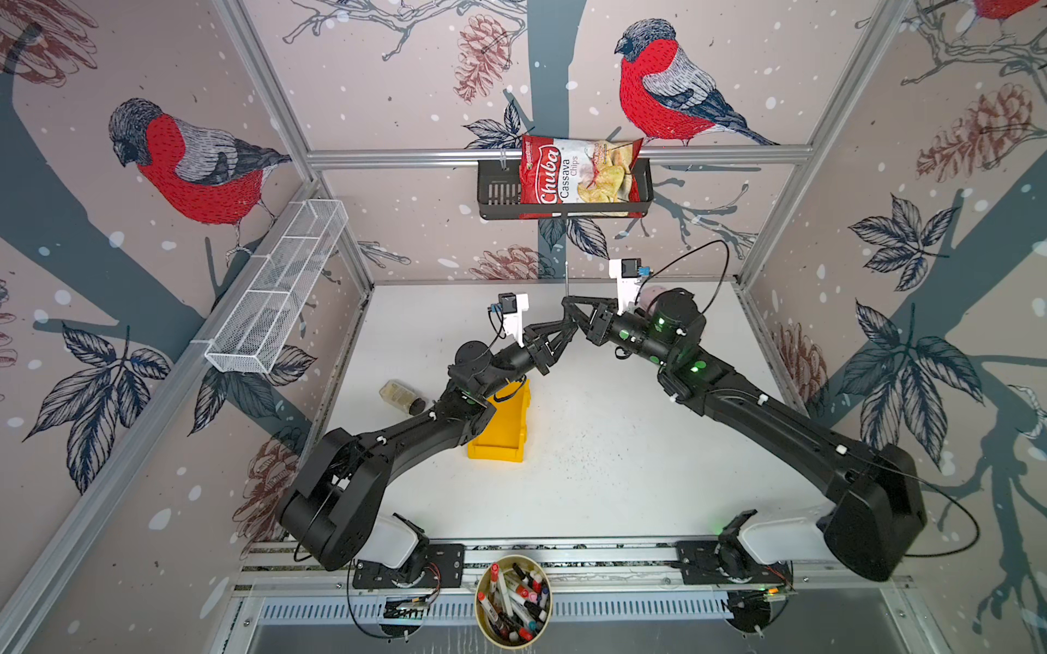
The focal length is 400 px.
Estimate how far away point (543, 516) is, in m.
0.808
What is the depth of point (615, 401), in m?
0.970
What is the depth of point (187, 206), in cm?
65.3
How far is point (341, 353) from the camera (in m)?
1.130
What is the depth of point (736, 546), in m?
0.649
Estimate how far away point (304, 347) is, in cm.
96.7
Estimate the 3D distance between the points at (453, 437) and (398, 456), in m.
0.122
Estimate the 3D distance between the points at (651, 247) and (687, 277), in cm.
18.4
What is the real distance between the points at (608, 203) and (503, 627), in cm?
82.5
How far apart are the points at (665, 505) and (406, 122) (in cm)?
102.1
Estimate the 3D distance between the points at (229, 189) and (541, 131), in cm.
65.0
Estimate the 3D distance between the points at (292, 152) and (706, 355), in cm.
97.9
